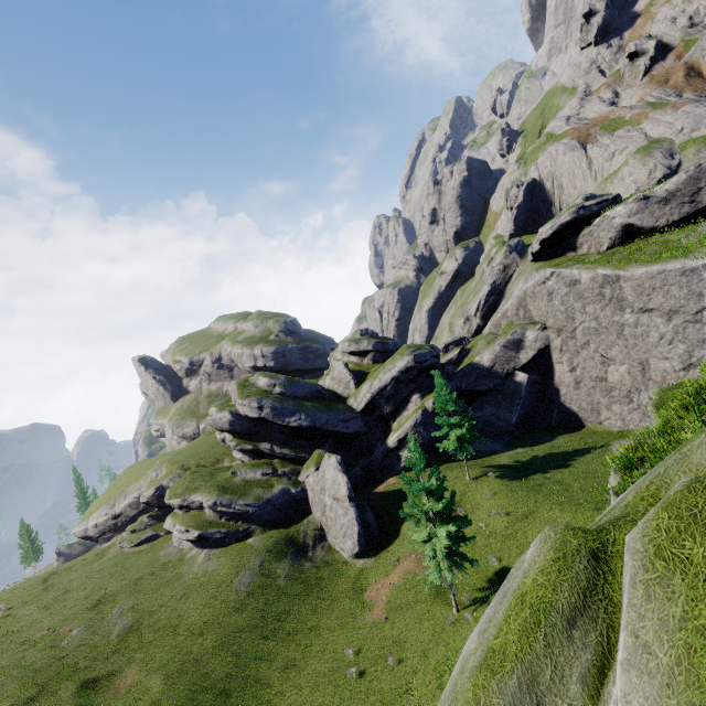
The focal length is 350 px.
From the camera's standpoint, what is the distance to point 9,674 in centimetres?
2395

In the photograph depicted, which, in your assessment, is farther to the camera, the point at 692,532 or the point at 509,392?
the point at 509,392

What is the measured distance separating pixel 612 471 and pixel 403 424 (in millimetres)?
24449

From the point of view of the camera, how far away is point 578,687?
131 inches

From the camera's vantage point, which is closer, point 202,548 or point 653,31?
point 202,548

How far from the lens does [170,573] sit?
1251 inches

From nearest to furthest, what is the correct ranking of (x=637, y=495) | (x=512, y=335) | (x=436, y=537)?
(x=637, y=495) → (x=436, y=537) → (x=512, y=335)

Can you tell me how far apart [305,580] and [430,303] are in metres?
56.0

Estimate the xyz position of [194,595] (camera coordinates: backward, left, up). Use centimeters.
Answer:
(-2905, 1303, -1992)

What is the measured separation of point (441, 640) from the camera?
19.9 metres

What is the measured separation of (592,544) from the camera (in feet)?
13.9

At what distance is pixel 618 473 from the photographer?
14.8 metres

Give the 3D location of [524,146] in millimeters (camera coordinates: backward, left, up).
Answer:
(-79688, -38723, 46692)

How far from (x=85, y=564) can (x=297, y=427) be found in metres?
27.9

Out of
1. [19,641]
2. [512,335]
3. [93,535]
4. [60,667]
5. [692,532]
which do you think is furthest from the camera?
[93,535]

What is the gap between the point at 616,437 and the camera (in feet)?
113

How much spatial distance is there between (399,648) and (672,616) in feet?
78.6

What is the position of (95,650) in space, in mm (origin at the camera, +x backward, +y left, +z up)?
(-25438, 18561, -21423)

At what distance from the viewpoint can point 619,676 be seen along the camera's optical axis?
2.97 metres

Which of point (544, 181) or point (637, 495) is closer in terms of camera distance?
point (637, 495)

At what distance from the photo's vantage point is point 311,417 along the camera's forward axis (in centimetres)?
3928

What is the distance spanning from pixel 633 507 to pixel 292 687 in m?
25.6

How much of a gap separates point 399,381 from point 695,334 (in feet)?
81.9
